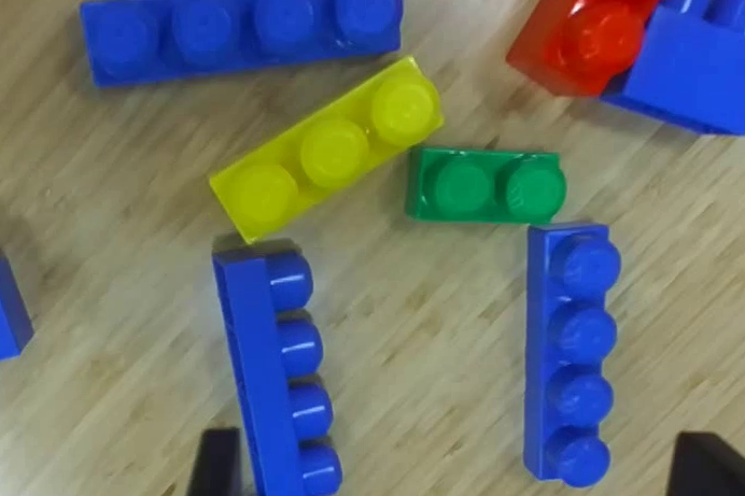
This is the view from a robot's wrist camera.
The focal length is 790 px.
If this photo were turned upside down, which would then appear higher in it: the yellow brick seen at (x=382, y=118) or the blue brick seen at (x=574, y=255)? the blue brick
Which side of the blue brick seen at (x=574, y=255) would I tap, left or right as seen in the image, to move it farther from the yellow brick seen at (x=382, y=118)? left
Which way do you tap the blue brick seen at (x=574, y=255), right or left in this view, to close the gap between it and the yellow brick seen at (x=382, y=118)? left
